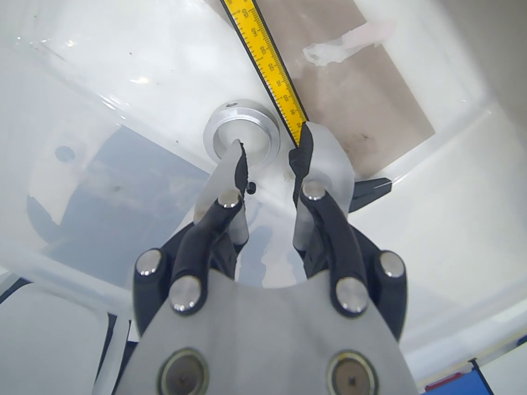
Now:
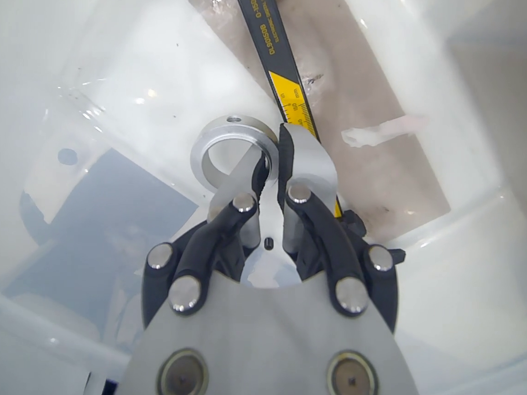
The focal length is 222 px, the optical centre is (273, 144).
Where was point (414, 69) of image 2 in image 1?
out of view
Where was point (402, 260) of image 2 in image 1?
[388, 191]
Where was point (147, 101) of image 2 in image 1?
[102, 40]
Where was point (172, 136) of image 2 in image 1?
[132, 76]
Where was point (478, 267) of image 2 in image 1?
[476, 199]
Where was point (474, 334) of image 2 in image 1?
[483, 280]
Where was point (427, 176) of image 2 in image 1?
[403, 94]
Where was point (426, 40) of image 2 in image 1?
out of view
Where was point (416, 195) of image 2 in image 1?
[395, 117]
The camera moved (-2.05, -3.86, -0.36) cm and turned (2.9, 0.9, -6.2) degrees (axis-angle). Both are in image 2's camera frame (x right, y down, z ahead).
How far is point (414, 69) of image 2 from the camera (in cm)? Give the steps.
Match in image 1: out of view, so can't triangulate
Depth by eye ≈ 11.6 cm
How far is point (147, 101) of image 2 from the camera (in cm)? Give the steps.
Match in image 1: (102, 40)
Lens distortion: too large to triangulate
Depth by eye ≈ 12.5 cm
